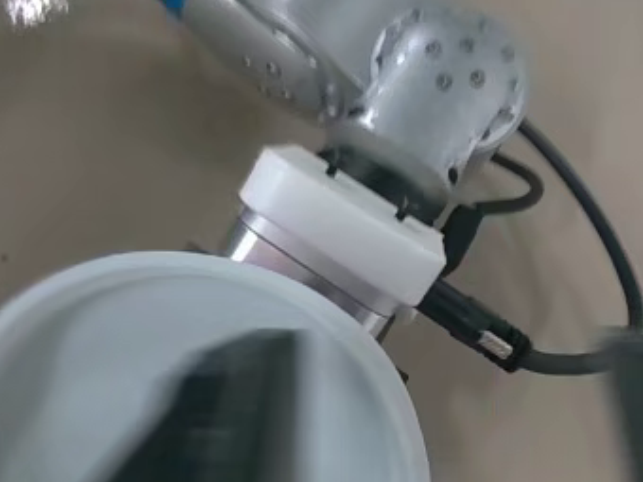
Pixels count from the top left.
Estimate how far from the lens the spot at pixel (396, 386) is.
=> 4.2 inches
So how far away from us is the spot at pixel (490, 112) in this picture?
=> 8.9 inches
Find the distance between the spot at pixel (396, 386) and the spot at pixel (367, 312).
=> 2.1 inches
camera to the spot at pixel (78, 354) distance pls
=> 4.0 inches
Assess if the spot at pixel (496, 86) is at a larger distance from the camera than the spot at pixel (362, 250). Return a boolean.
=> True
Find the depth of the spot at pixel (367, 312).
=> 6.3 inches
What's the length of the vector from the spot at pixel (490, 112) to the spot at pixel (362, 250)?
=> 3.7 inches
